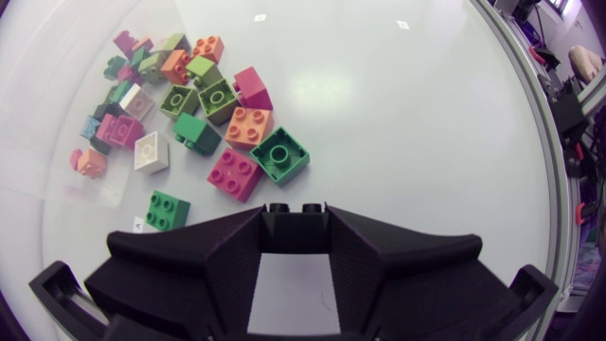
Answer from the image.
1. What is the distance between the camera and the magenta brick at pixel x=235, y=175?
15.6 cm
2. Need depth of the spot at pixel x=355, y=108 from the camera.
18.6 cm
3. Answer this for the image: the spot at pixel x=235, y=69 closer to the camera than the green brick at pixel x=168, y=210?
no
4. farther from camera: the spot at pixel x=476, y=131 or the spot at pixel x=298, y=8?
the spot at pixel x=298, y=8
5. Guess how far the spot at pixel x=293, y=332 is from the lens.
12.6 cm
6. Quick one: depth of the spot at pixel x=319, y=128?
18.3 cm
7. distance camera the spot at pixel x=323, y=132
18.1 cm
